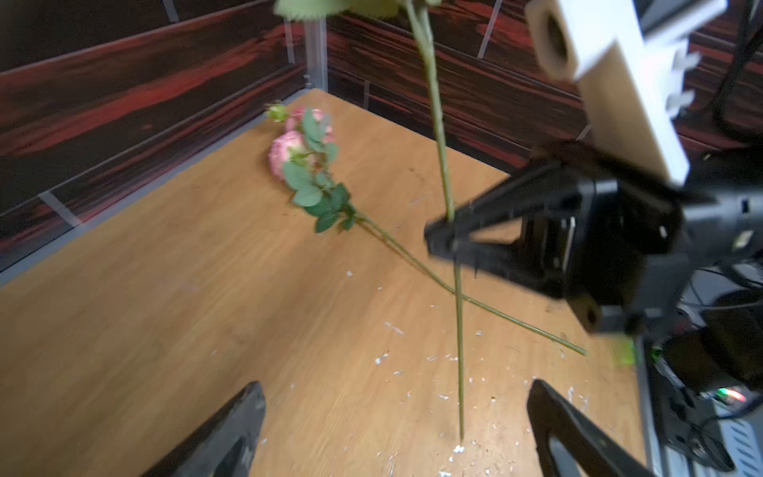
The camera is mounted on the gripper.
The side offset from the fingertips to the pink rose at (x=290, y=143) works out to 15.3cm to the left.
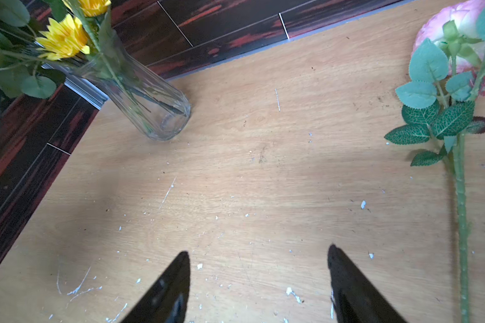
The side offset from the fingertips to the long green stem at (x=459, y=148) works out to 19.7cm to the right.
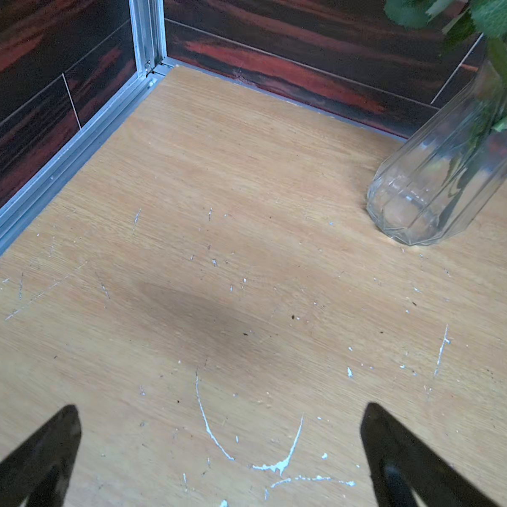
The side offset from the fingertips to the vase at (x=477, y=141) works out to 21.9cm to the right.
